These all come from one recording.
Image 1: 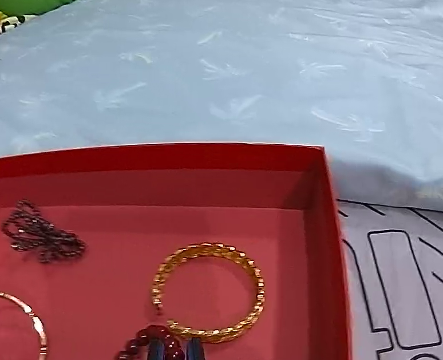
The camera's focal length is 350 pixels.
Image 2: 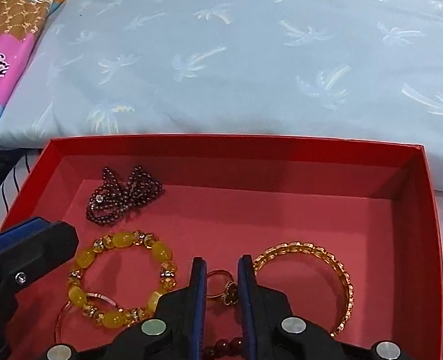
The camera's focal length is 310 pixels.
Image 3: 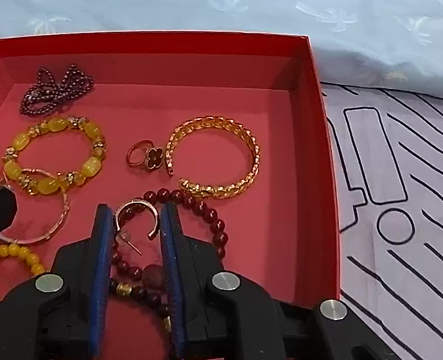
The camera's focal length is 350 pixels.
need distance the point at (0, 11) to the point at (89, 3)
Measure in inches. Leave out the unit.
3.6

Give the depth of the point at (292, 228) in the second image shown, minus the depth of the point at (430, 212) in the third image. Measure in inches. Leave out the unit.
-1.0

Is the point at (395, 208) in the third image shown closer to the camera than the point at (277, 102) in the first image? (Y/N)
Y

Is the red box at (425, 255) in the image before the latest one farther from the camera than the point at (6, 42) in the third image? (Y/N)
N

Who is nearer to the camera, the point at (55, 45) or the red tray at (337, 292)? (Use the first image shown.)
red tray at (337, 292)

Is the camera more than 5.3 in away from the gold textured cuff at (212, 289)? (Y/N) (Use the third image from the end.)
Y

